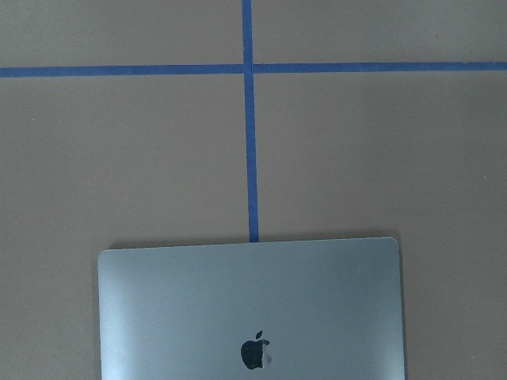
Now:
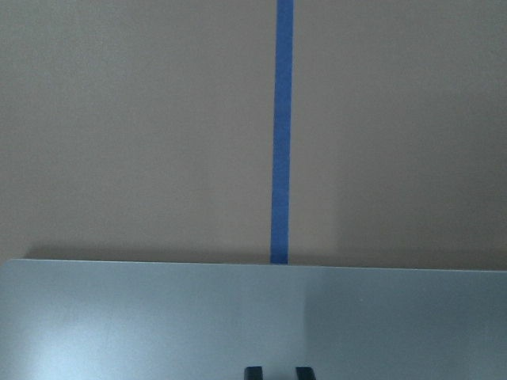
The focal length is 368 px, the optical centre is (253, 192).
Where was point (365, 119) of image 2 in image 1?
[296, 161]
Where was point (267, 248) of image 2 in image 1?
[247, 234]
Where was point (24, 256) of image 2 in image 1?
[109, 247]
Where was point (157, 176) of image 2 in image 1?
[183, 198]
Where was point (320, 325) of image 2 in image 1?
[278, 272]
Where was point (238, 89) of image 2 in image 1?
[226, 147]
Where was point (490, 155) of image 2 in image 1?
[362, 177]
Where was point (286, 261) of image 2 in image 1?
[258, 240]
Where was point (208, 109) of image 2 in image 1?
[210, 159]
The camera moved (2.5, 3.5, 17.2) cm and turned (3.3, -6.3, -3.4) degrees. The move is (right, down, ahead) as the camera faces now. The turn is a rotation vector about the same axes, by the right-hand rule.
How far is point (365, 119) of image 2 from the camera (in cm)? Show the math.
Same point in image 1: (296, 161)
Lens distortion: small
Without the rotation = (296, 161) rotated by (-3.3, 6.3, 3.4) degrees = (339, 186)
Shift in y = 186 - 119 = 67 px
Pixels from centre = 186 - 192 = -6 px
Depth = (focal length · move down - pixels from centre · move ahead) / shift = (368 · 3.5 - (-6) · 17.2) / 67 = (1288 - (-103.2)) / 67 = 1391.2 / 67 = 20.8 cm
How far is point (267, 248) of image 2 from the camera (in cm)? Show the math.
Same point in image 1: (247, 234)
Lens distortion: small
Without the rotation = (247, 234) rotated by (-3.3, 6.3, 3.4) degrees = (285, 257)
Shift in x = 285 - 267 = 18 px
Pixels from centre = 285 - 253 = 32 px
Depth = (focal length · move right - pixels from centre · move ahead) / shift = (368 · 2.5 - 32 · 17.2) / 18 = (920 - 550.4) / 18 = 369.6 / 18 = 20.5 cm
